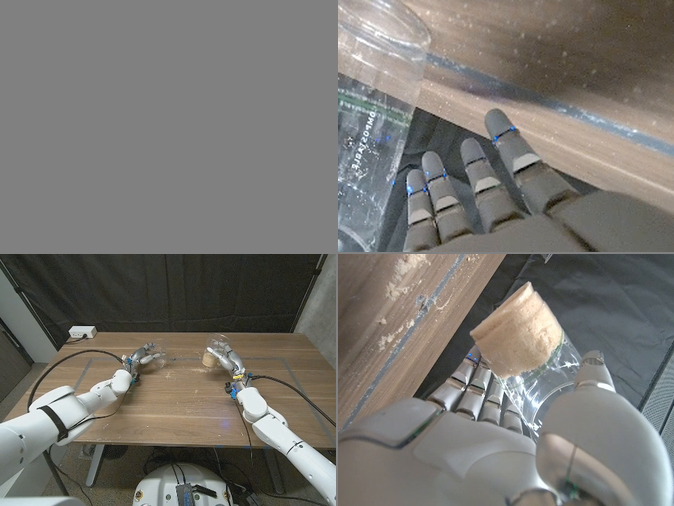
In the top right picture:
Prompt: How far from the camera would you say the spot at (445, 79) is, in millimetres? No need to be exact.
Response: 209 millimeters

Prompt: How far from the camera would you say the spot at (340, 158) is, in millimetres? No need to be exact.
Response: 100 millimeters

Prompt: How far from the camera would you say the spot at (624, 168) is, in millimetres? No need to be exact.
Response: 246 millimeters

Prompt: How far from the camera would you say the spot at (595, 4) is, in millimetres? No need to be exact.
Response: 86 millimeters

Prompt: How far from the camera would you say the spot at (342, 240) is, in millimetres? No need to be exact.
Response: 103 millimeters

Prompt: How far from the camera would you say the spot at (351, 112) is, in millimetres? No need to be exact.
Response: 105 millimeters

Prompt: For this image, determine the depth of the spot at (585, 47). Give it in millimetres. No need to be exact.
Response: 107 millimeters

